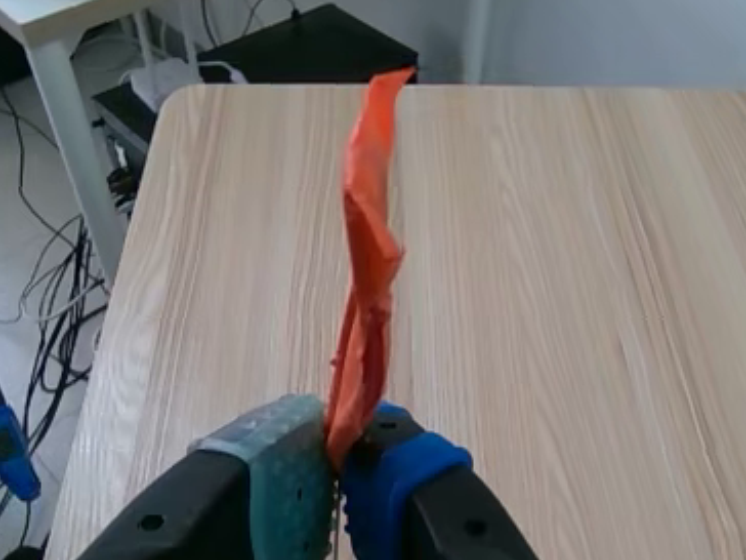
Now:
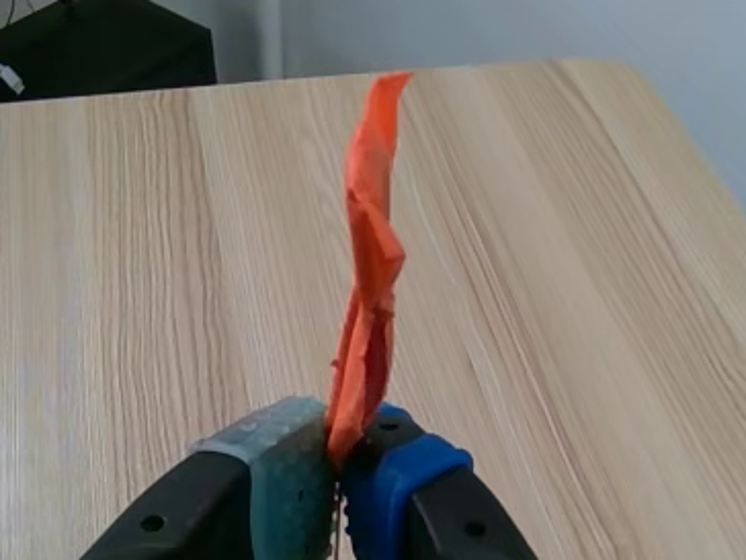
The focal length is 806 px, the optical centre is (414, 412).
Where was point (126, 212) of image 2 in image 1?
[327, 182]
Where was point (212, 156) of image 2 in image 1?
[408, 143]
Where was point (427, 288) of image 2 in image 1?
[590, 276]
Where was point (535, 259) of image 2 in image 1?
[699, 263]
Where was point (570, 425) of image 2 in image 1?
[712, 415]
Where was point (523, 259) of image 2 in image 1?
[687, 262]
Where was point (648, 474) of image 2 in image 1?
out of view
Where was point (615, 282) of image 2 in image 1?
out of view
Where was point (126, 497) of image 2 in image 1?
hidden
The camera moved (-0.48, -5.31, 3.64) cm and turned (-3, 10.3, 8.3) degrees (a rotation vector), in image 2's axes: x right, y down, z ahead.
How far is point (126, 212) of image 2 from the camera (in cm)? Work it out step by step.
Match in image 1: (327, 182)
Lens distortion: small
Corrected for the turn = (327, 182) rotated by (3, -10.3, -8.3) degrees = (136, 152)
Disparity in y = 152 − 212 = -60 px
Pixels from centre = 152 − 412 = -260 px
Depth = (focal length × move down − pixels from centre × move ahead) ÷ disparity = (806 × (-5.31) − (-260) × 3.64) ÷ (-60) = (-4279.86 − (-946.4)) ÷ (-60) = -3333.46 ÷ (-60) = 55.6 cm
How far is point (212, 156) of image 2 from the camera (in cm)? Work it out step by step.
Match in image 1: (408, 143)
Lens distortion: small
Corrected for the turn = (408, 143) rotated by (3, -10.3, -8.3) degrees = (216, 103)
Disparity in y = 103 − 156 = -53 px
Pixels from centre = 103 − 412 = -309 px
Depth = (focal length × move down − pixels from centre × move ahead) ÷ disparity = (806 × (-5.31) − (-309) × 3.64) ÷ (-53) = (-4279.86 − (-1124.76)) ÷ (-53) = -3155.1 ÷ (-53) = 59.5 cm
